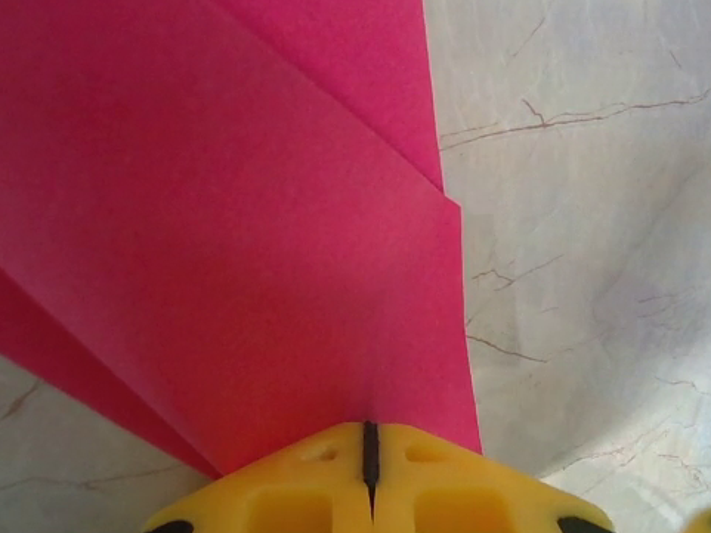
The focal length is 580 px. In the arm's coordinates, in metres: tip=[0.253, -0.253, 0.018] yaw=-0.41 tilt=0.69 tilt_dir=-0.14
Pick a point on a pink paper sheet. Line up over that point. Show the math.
Pink paper sheet: at (195, 210)
Where the gripper would land: (360, 448)
Offset right in the image ~ -0.024 m
Offset up in the image ~ 0.044 m
Image right, in the arm's axes = (cos(yaw), sin(yaw)) = (cos(-0.41), sin(-0.41)) = (0.917, -0.399)
Image up, in the arm's axes = (-sin(yaw), cos(yaw)) = (0.399, 0.917)
Move = offset right * image right + offset up * image up = -0.024 * (0.917, -0.399) + 0.044 * (0.399, 0.917) = (-0.004, 0.050) m
Target = tip + move = (0.253, -0.253) + (-0.004, 0.050) = (0.249, -0.203) m
Distance to move = sqrt((-0.004)**2 + 0.050**2) = 0.050 m
Lined up to begin with (within 0.02 m)? 0.050 >= 0.02, so no
